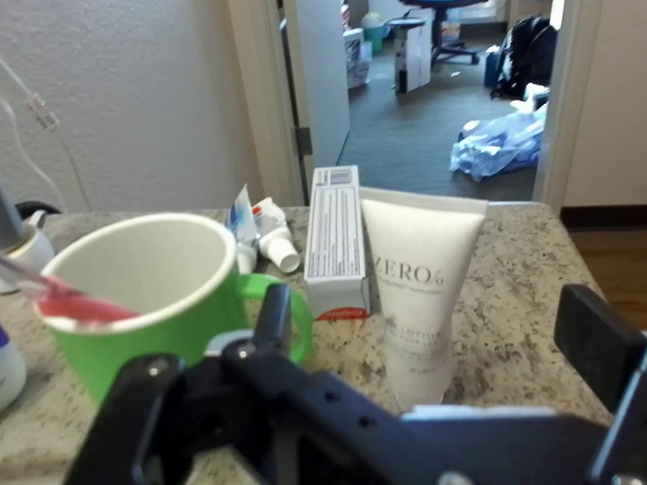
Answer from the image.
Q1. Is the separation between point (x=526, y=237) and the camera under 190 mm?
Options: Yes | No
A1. No

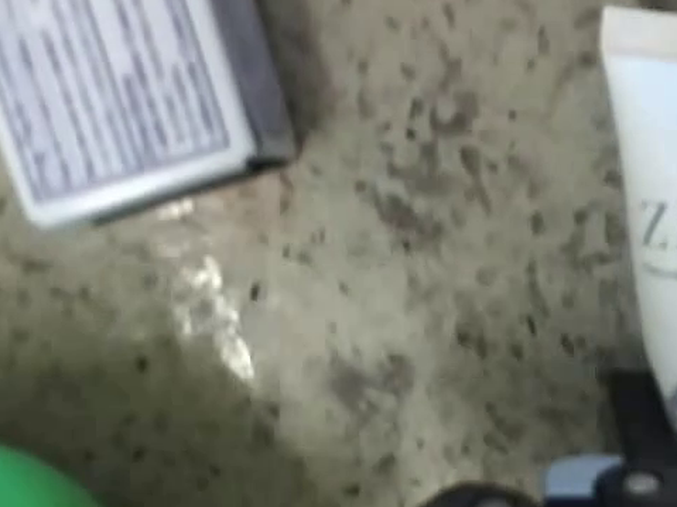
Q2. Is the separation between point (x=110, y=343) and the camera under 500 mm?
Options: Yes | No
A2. Yes

